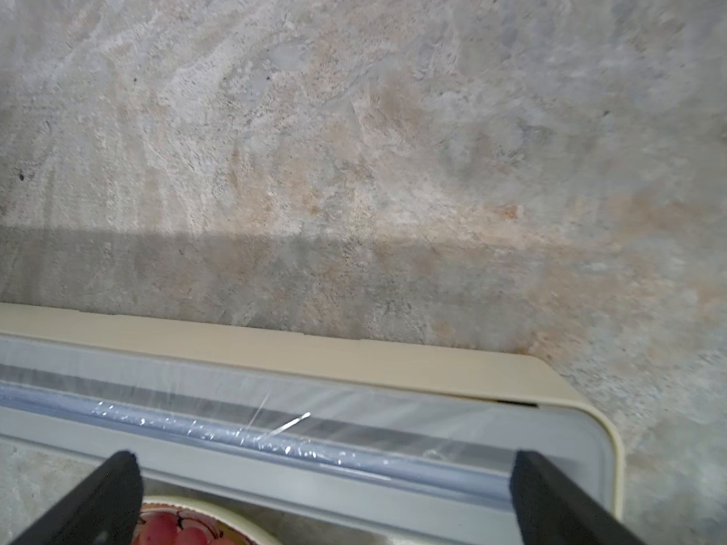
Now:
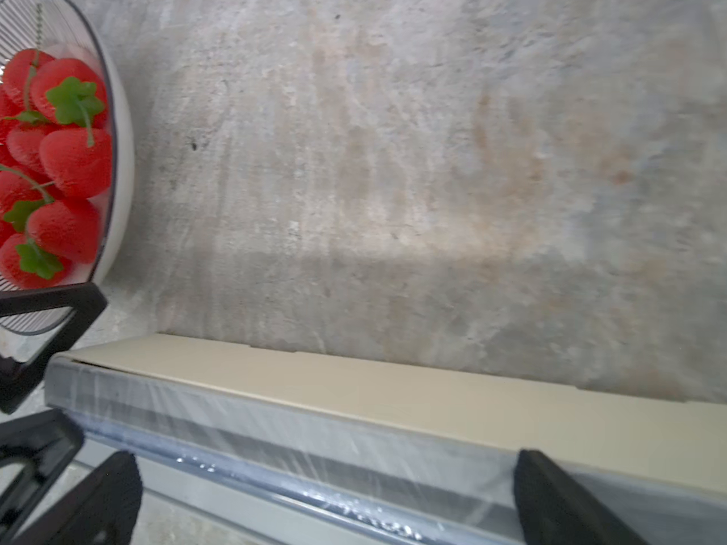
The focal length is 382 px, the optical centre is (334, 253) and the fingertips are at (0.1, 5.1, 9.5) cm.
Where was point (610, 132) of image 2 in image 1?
[307, 180]
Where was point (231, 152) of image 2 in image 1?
[54, 183]
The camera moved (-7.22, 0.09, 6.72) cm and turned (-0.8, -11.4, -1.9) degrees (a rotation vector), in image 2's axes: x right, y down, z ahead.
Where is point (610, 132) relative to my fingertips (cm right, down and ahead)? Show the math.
In image 1: (307, 180)
Lens distortion: small
Corrected for the turn = (307, 180) rotated by (0.8, 11.4, 1.9) degrees = (386, 174)
Shift in x = 386 − 610 = -224 px
Pixels from centre = 386 − 334 = 52 px
Depth = (focal length × move right − pixels from centre × move ahead) / shift = (382 × (-7.22) − 52 × 6.72) / (-224) = (-2758.04 − 349.44) / (-224) = -3107.48 / (-224) = 13.9 cm
Right of the camera ≈ 10.1 cm
Down from the camera ≈ -4.1 cm
Offset = (right, down, depth) − fingertips = (10.1, -4.1, 13.9) − (0.1, 5.1, 9.5) = (10.0, -9.2, 4.4) cm
Would closing now pinch that exact spot? no
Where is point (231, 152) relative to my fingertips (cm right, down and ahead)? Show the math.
In image 1: (54, 183)
Lens distortion: small
Corrected for the turn = (54, 183) rotated by (0.8, 11.4, 1.9) degrees = (159, 178)
Shift in x = 159 − 231 = -72 px
Pixels from centre = 159 − 334 = -175 px
Depth = (focal length × move right − pixels from centre × move ahead) / shift = (382 × (-7.22) − (-175) × 6.72) / (-72) = (-2758.04 − (-1176)) / (-72) = -1582.04 / (-72) = 22.0 cm
Right of the camera ≈ -5.9 cm
Down from the camera ≈ -5.4 cm
Offset = (right, down, depth) − fingertips = (-5.9, -5.4, 22.0) − (0.1, 5.1, 9.5) = (-6.0, -10.5, 12.5) cm
Would closing now pinch that exact spot? no
